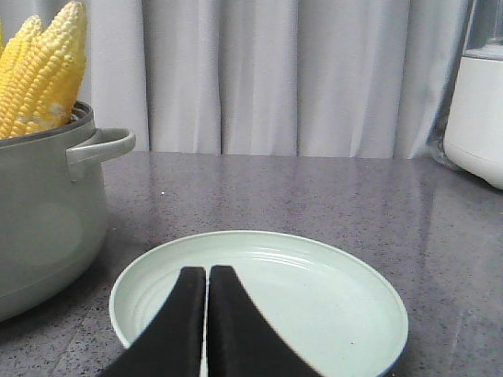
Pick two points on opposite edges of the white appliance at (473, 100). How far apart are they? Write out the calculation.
Actual size ≈ 24.5 cm
Edge pixels: (473, 4), (473, 173)
Size in the image = 173 - 4 = 169 px
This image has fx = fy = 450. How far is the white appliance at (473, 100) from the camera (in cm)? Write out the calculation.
Distance = focal length · actual size / size in the image = 450 · 24.5 / 169 = 65.2 cm
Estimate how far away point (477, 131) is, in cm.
59.6
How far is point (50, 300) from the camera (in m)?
0.357
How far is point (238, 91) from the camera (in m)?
0.755
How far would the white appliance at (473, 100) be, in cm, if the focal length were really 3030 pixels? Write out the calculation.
Distance = focal length · actual size / size in the image = 3030 · 24.5 / 169 = 439.3 cm
